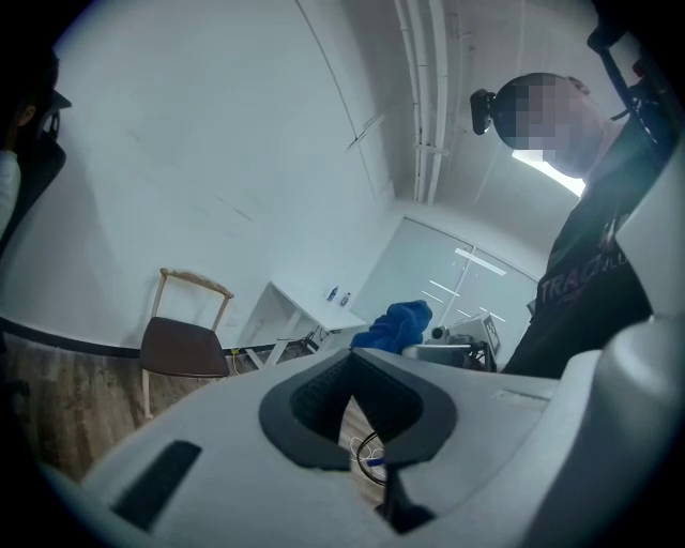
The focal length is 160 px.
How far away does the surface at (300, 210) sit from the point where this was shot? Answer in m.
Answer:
1.13 metres
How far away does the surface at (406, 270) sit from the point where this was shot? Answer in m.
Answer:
2.09 metres
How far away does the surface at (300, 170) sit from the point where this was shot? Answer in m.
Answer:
0.96 metres
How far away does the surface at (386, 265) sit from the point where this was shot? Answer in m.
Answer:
2.18 metres
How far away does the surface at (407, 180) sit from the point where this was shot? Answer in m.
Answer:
2.42 metres
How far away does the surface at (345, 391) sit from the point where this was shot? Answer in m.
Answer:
0.09 metres
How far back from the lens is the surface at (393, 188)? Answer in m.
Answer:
2.21 metres
